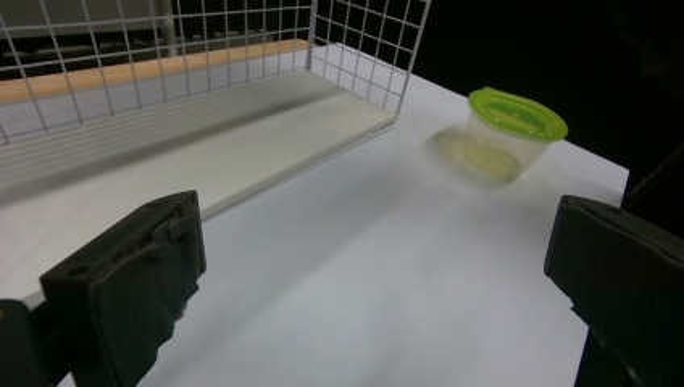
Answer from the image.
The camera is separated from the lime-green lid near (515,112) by 15 inches.
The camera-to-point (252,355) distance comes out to 8 inches.
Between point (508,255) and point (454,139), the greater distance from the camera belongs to point (454,139).
